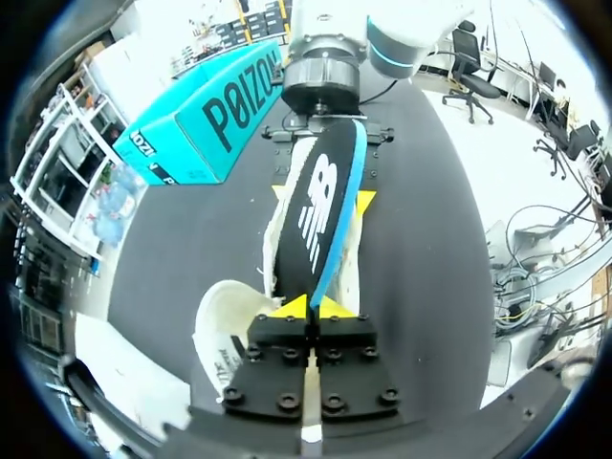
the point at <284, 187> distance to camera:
218 mm
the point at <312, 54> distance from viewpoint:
154 mm
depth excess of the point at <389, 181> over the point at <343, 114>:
89 mm
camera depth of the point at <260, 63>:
341 mm
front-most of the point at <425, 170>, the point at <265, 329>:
the point at <265, 329>
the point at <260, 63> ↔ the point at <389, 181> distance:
387 mm
